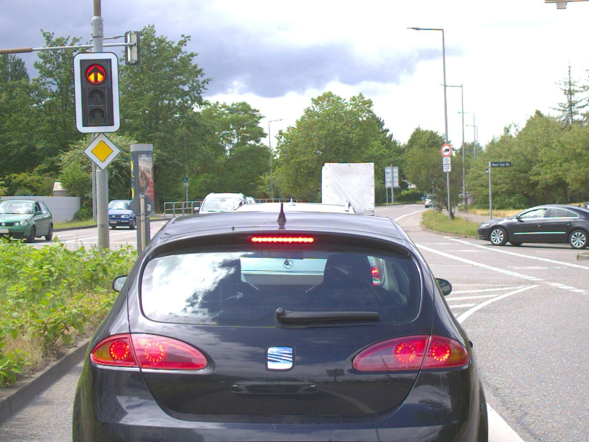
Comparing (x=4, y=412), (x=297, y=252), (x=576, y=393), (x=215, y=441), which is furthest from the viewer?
(x=576, y=393)

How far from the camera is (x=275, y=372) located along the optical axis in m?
4.74

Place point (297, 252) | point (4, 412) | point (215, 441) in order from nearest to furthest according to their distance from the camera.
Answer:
point (215, 441) → point (297, 252) → point (4, 412)

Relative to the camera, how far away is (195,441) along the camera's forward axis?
470 cm

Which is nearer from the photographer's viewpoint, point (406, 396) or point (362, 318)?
point (406, 396)

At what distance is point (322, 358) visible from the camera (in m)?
4.82

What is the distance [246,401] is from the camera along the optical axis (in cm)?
476

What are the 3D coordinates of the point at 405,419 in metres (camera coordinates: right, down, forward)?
(0.43, 0.76, 4.84)

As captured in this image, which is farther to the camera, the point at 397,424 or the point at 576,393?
the point at 576,393

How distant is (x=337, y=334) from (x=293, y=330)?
24 cm

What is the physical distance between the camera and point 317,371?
15.4 ft

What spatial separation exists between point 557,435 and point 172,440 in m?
4.24

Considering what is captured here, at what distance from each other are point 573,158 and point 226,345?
75.3 metres

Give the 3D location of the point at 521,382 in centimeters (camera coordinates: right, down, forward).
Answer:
(192, 136, 1067)

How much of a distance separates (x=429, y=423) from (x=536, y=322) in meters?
11.3

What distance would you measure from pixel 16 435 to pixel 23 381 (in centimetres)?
118

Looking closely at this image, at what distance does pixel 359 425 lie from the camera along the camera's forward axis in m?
4.76

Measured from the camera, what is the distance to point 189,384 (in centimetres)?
481

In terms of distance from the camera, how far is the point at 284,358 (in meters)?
4.83

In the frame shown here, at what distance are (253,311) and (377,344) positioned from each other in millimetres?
819

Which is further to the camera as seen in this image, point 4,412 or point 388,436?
point 4,412

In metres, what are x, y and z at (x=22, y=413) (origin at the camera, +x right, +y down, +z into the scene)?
(-1.88, 1.32, 8.72)

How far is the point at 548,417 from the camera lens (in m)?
8.95
